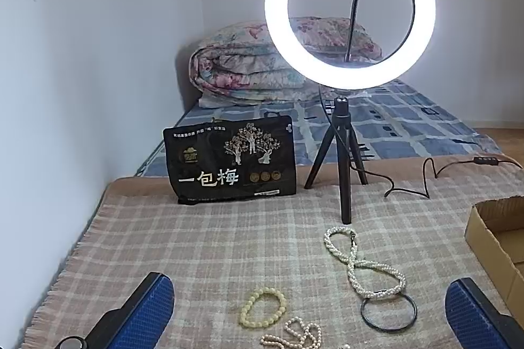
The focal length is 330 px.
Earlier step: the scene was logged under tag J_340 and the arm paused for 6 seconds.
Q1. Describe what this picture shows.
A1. A gripper reaches over a bed with a checked cover, where beaded jewellery, a black packet, a lit ring light on a tripod and a cardboard box sit in front of a folded quilt.

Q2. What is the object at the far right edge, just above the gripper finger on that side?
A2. An open cardboard box

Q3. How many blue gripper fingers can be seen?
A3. There are two blue gripper fingers.

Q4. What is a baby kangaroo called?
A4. A joey

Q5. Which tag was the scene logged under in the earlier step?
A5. J_340

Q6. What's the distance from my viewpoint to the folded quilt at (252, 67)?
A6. 1179 millimetres

